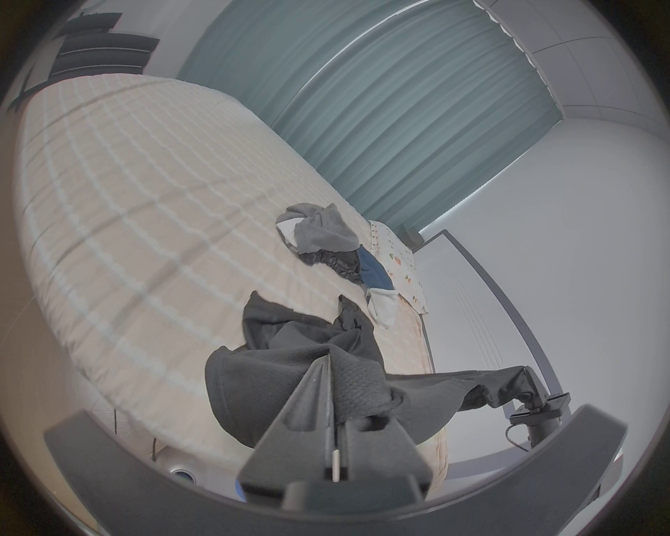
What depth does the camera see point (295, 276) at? About 0.439 m.
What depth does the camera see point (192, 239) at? About 0.280 m.
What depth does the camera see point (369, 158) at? About 1.397 m.
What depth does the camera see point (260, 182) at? About 0.564 m.
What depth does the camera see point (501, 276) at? About 0.690 m.
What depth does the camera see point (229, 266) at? About 0.315 m.
